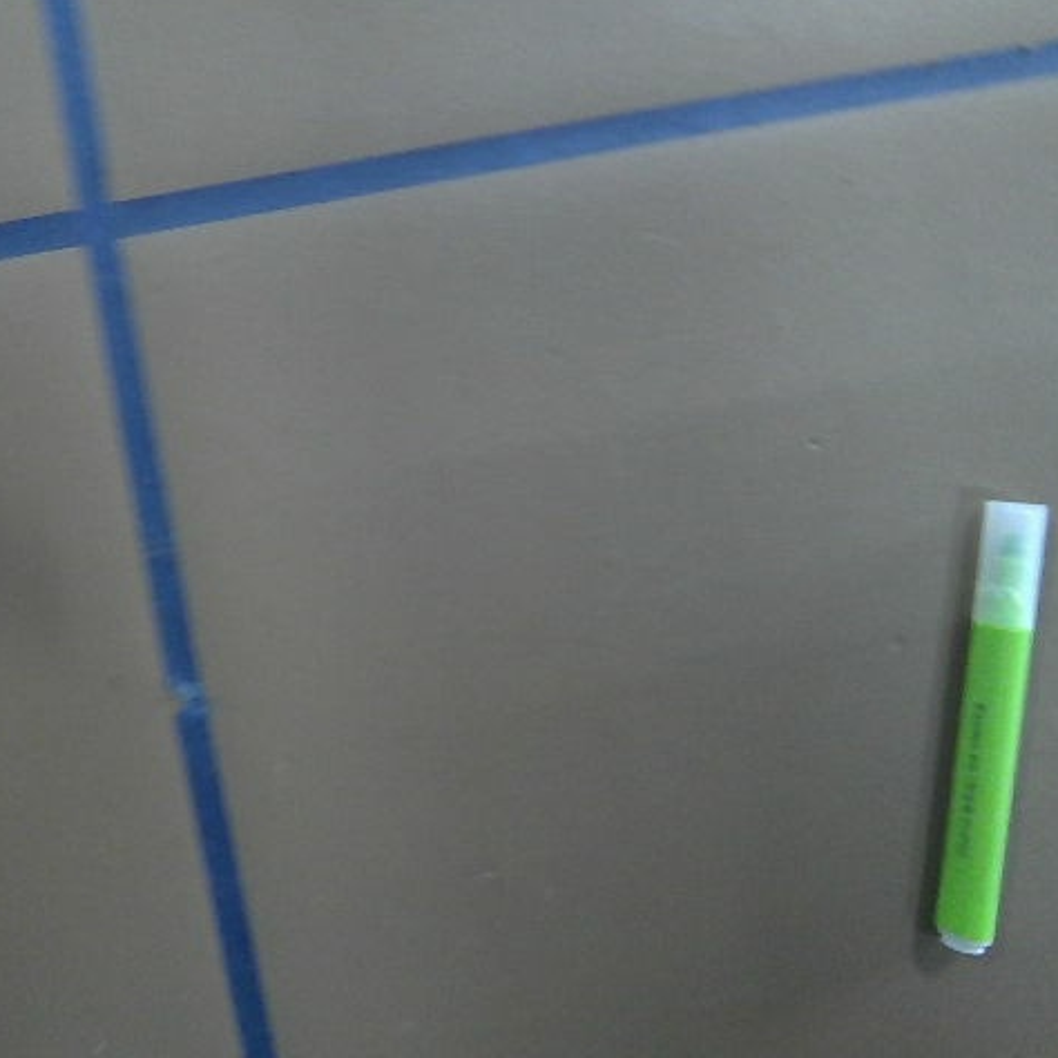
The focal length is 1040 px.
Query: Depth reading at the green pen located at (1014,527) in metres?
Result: Roughly 0.307 meters
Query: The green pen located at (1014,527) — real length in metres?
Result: Roughly 0.137 meters
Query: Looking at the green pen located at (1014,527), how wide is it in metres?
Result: Roughly 0.018 meters
